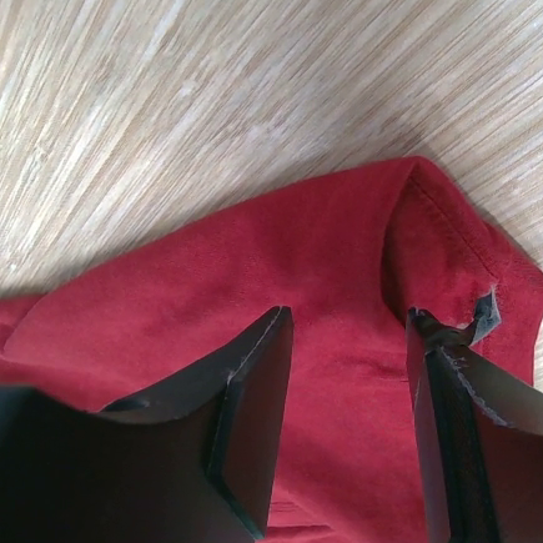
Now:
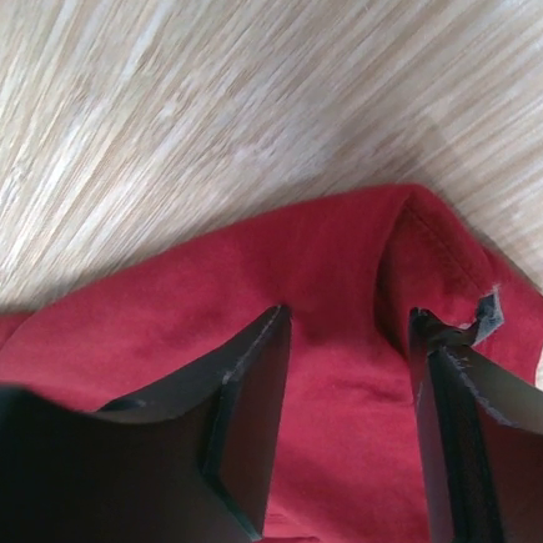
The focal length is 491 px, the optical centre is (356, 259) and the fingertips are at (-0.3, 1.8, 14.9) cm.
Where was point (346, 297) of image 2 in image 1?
[353, 269]
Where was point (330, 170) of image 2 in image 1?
[339, 147]
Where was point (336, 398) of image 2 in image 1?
[341, 375]
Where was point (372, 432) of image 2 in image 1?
[375, 412]
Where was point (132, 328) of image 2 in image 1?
[144, 305]
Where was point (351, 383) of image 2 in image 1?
[356, 359]
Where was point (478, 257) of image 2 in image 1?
[479, 230]
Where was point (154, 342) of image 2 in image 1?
[165, 319]
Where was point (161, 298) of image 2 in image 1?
[174, 274]
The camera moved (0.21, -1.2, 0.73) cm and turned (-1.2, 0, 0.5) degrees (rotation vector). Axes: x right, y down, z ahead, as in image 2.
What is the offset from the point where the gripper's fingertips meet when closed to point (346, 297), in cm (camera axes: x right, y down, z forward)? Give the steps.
Same point in image 1: (353, 269)
Lens distortion: small
With the camera's turn undone = (353, 269) rotated by (1.2, 0, -0.5) degrees = (353, 259)
Shift in y = 259 − 297 = -38 px
Pixels from centre = 259 − 259 = 0 px
Depth = (focal length × move down − pixels from centre × move ahead) ÷ shift = (491 × (-1.2) − 0 × 0.73) ÷ (-38) = (-589.2 − 0) ÷ (-38) = -589.2 ÷ (-38) = 15.5 cm
Right of the camera = (x − centre x) × depth ÷ focal length = (346 − 356) × 15.5 ÷ 491 = -0.3 cm
Down from the camera = (y − centre y) × depth ÷ focal length = (297 − 259) × 15.5 ÷ 491 = 1.2 cm
Offset = (right, down, depth) − fingertips = (-0.3, 1.2, 15.5) − (-0.3, 1.8, 14.9) = (0.0, -0.6, 0.6) cm
Between the fingers? maybe
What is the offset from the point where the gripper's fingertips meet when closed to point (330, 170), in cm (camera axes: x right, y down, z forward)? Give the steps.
Same point in image 1: (339, 147)
Lens distortion: small
With the camera's turn undone = (339, 147) rotated by (1.2, 0, -0.5) degrees = (338, 136)
Shift in y = 136 − 170 = -34 px
Pixels from centre = 136 − 259 = -123 px
Depth = (focal length × move down − pixels from centre × move ahead) ÷ shift = (491 × (-1.2) − (-123) × 0.73) ÷ (-34) = (-589.2 − (-89.79)) ÷ (-34) = -499.41 ÷ (-34) = 14.7 cm
Right of the camera = (x − centre x) × depth ÷ focal length = (330 − 356) × 14.7 ÷ 491 = -0.8 cm
Down from the camera = (y − centre y) × depth ÷ focal length = (170 − 259) × 14.7 ÷ 491 = -2.7 cm
Offset = (right, down, depth) − fingertips = (-0.8, -2.7, 14.7) − (-0.3, 1.8, 14.9) = (-0.5, -4.5, -0.2) cm
Between the fingers? no
